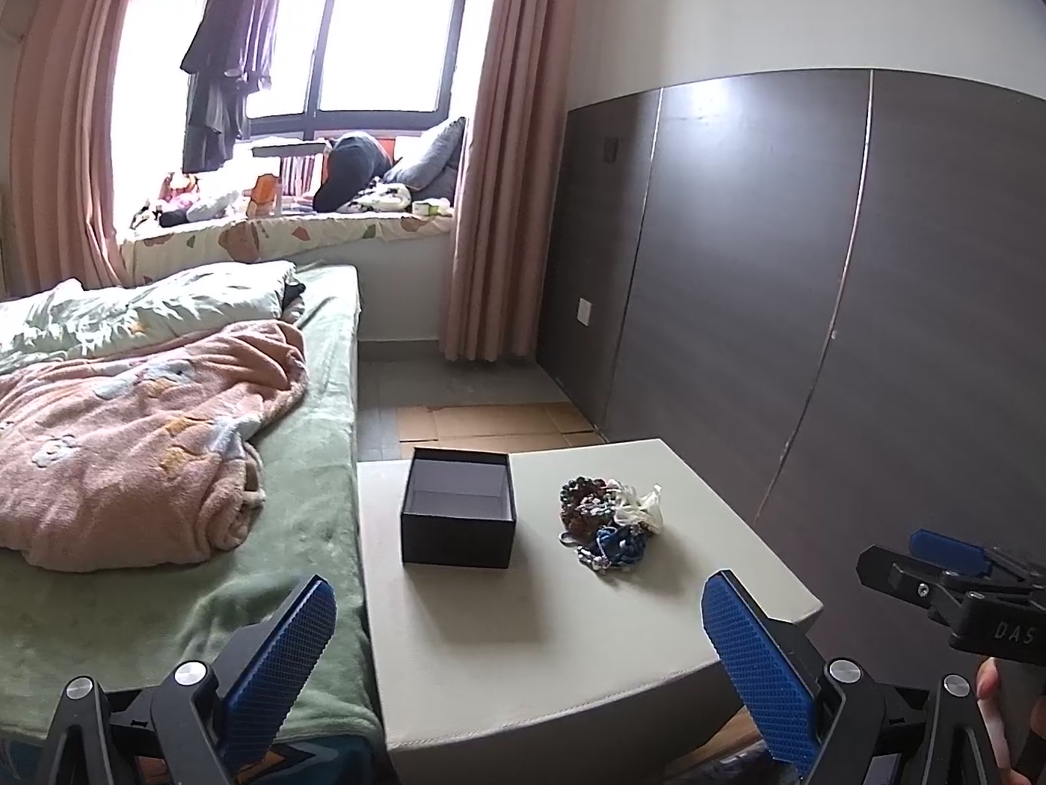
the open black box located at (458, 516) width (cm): 10.8
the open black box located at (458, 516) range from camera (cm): 41.8
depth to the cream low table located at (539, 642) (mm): 364
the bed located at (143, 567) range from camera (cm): 33.8
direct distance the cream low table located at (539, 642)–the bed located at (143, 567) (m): 0.400
